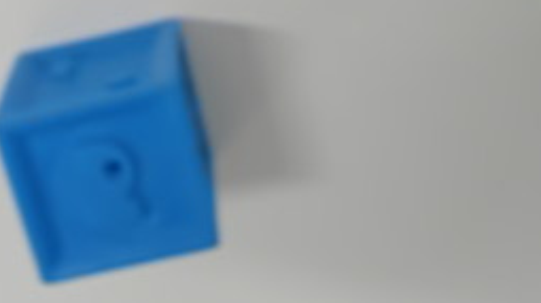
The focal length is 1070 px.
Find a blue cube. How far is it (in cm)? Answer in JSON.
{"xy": [98, 128], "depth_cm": 29.7}
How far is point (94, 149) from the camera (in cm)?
29.7
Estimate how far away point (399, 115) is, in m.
0.34
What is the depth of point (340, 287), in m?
0.36
